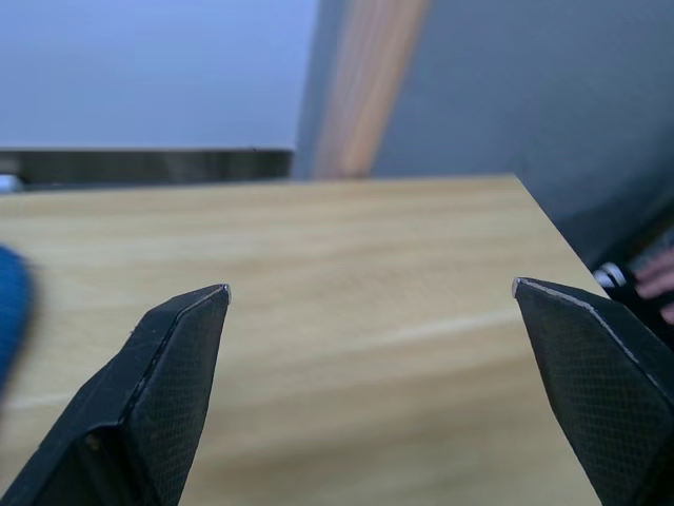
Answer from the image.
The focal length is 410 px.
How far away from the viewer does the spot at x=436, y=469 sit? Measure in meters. 0.139
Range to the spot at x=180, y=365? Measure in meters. 0.074
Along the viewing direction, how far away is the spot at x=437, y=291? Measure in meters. 0.193
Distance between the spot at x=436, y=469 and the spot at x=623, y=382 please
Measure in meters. 0.091
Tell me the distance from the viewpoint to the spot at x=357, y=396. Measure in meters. 0.154
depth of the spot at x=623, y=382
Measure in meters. 0.065
